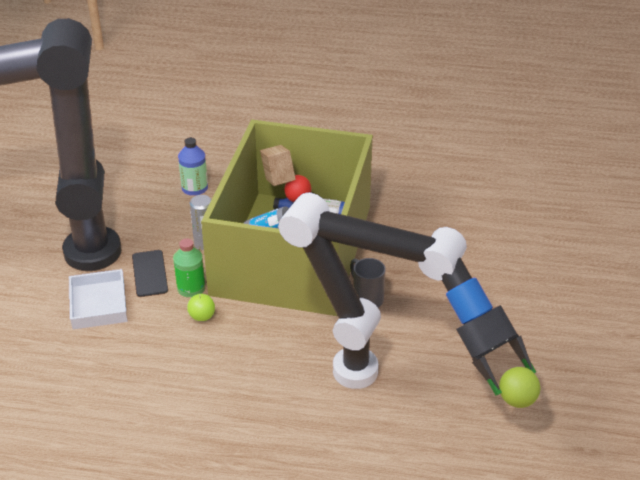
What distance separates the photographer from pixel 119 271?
233.5 centimetres

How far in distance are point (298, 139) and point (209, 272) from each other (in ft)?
1.374

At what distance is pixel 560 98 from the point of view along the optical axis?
2.949 metres

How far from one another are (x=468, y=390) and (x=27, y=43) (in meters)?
1.145

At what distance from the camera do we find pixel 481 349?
1.916 meters

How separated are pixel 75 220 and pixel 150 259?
0.654 ft

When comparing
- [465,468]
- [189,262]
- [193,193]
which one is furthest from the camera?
[193,193]

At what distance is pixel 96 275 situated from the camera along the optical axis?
232.8 cm

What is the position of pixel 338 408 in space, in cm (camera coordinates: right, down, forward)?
(3.8, 34.2, 206.6)

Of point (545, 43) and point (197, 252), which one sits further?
point (545, 43)

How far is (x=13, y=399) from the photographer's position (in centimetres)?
208.3

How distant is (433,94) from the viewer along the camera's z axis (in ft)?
9.727

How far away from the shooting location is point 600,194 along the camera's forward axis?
8.546 ft

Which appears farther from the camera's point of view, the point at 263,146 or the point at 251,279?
the point at 263,146

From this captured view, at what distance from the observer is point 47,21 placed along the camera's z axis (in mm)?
3296

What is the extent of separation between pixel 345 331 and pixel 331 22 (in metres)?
1.555

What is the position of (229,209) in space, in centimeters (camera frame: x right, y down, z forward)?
(-20.8, -7.0, 234.2)

